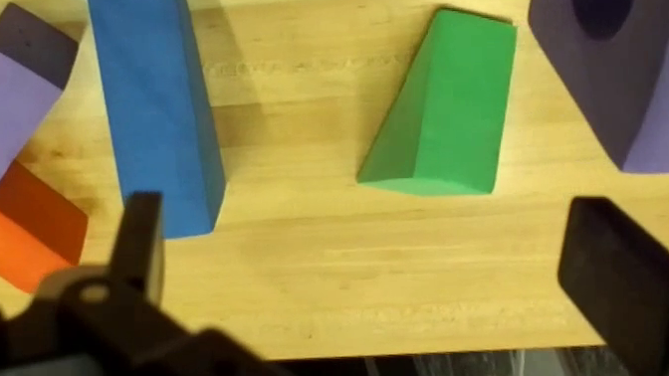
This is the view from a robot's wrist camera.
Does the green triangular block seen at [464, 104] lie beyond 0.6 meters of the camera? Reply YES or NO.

NO.

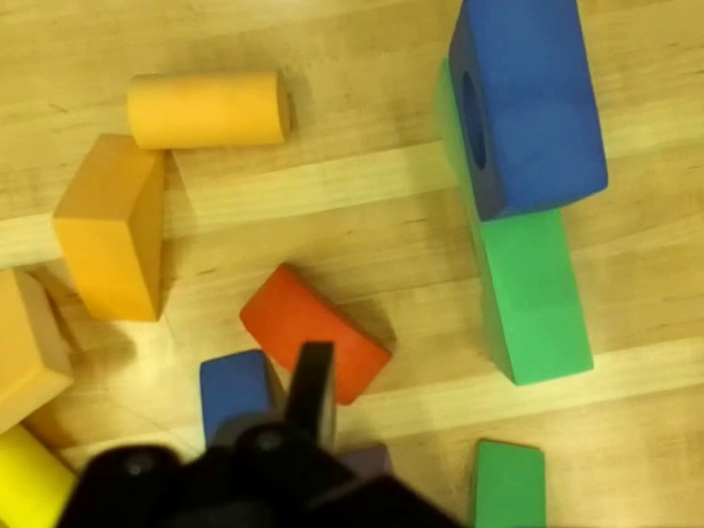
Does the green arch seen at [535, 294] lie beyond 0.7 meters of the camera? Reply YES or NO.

NO.

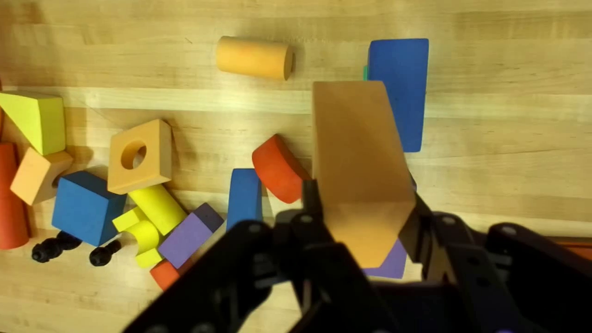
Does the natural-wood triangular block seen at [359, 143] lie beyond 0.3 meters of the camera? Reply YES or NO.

NO.

